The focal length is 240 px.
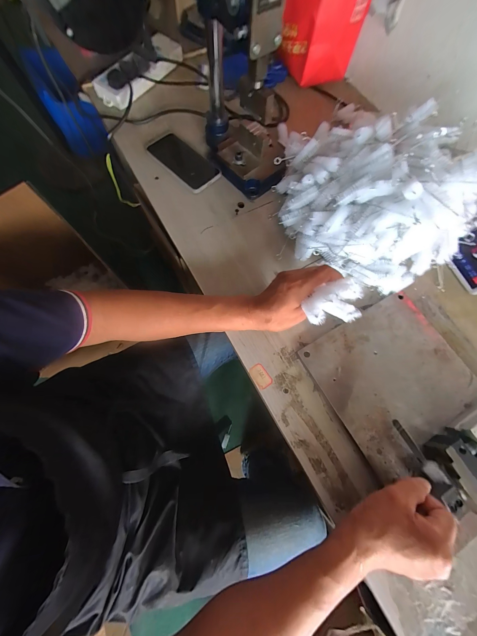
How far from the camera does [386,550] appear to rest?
0.815 feet

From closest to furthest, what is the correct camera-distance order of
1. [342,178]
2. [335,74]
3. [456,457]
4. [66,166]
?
[456,457] < [342,178] < [335,74] < [66,166]

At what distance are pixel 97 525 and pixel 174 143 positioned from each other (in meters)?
0.666

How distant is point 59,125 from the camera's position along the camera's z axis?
115.6 cm

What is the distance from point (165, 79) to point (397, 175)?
23.24 inches

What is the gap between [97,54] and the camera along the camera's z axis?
573 mm

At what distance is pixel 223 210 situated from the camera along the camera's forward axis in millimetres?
470

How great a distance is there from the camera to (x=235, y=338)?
38.8 centimetres

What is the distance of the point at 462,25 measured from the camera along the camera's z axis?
404 mm

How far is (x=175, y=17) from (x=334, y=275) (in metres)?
0.876

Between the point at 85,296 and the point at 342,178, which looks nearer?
the point at 85,296

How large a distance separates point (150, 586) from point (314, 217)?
0.634 m

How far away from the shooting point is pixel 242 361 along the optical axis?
37.8cm

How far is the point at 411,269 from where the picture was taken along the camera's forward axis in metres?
0.403

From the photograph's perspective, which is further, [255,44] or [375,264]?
[375,264]

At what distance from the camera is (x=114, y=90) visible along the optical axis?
52.2cm

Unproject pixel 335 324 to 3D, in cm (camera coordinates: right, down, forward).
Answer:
(16.6, 1.0, 40.2)

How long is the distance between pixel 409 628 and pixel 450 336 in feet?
1.298

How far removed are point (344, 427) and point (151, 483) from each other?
0.355 meters

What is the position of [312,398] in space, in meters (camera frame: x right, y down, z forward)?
(0.114, 0.124, 0.364)

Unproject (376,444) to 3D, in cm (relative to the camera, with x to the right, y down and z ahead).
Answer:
(19.5, 18.0, 33.4)

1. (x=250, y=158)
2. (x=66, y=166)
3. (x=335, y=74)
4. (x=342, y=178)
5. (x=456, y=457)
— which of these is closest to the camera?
(x=456, y=457)

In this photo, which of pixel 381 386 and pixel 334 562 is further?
pixel 381 386
